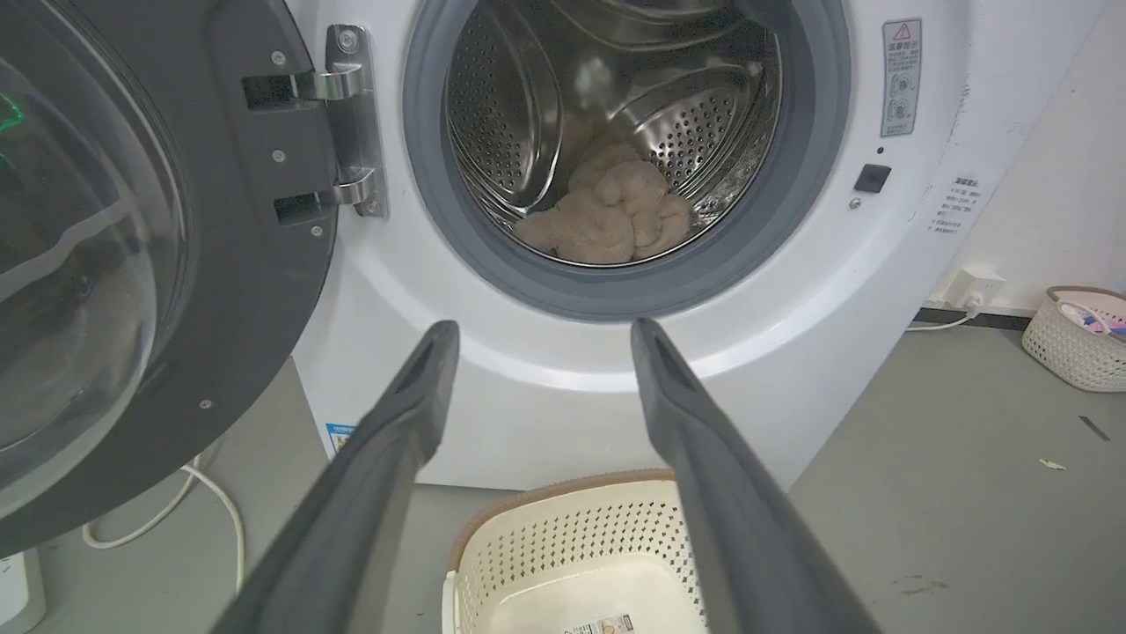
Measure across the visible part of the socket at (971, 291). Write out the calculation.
Real span ≈ 11.2 cm
Edges: (961, 308), (987, 268)
Apparent span = sqrt((987 - 961)^2 + (308 - 268)^2) = 48 px
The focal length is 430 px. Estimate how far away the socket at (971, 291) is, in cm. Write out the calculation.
Distance from the camera = focal length * real span / apparent span = 430 * 11.2 / 48 = 100.3 cm
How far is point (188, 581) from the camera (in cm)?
47.5
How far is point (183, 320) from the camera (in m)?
0.27
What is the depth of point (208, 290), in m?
0.28
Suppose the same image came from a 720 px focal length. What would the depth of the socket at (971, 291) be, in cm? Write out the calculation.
Distance from the camera = focal length * real span / apparent span = 720 * 11.2 / 48 = 168.0 cm
